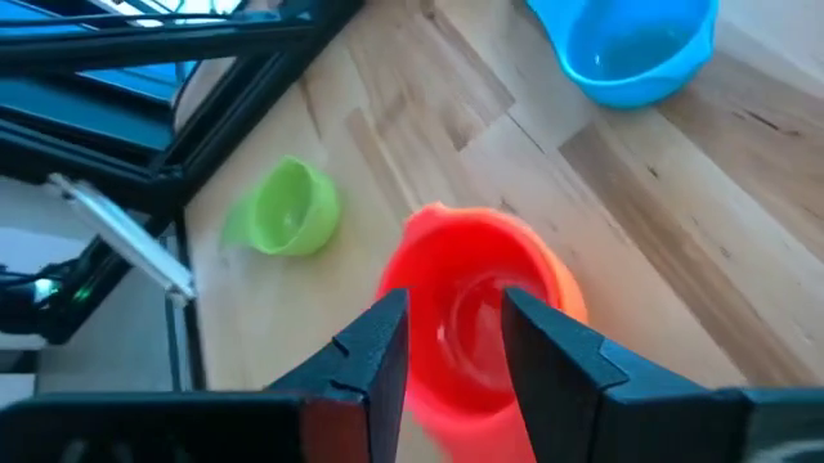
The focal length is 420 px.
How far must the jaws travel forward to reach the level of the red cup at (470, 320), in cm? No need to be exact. 7
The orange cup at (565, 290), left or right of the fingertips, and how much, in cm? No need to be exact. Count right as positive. 4
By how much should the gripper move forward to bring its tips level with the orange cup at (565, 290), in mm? 42
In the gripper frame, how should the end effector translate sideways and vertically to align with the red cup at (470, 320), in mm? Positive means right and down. (13, 50)
